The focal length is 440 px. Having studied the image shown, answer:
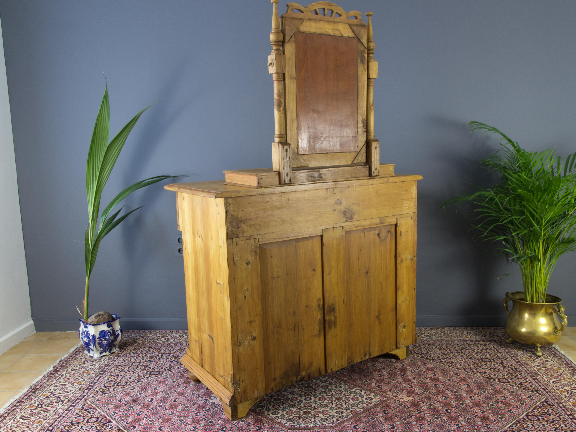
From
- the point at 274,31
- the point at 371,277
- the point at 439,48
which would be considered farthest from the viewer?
the point at 439,48

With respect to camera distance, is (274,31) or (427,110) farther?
(427,110)

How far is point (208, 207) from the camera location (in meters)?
2.04

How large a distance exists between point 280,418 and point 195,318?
2.26 ft

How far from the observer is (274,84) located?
207 cm

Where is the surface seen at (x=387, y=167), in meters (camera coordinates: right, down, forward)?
(0.55, -0.27, 2.42)

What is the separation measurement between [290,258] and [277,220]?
8.4 inches

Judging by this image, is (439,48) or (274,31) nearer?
(274,31)

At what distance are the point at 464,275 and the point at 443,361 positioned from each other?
0.77 metres

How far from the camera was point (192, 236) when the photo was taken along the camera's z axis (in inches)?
89.7

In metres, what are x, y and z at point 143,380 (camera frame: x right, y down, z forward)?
(-0.82, 0.93, 2.50)

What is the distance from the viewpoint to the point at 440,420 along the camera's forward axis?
6.55 ft

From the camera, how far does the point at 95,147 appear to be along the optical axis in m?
2.76

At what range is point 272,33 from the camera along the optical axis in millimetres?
2015

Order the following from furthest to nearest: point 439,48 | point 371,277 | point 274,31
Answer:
1. point 439,48
2. point 371,277
3. point 274,31

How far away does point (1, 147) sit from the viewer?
3.02 meters

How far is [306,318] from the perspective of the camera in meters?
2.22

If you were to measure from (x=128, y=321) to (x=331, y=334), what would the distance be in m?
1.69

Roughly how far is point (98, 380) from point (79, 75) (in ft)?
6.58

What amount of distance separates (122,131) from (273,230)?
4.36ft

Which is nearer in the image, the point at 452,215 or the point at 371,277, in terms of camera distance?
the point at 371,277

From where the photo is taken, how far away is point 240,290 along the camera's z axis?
78.8 inches

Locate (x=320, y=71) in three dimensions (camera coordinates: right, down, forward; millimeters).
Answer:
(163, -715, 2173)
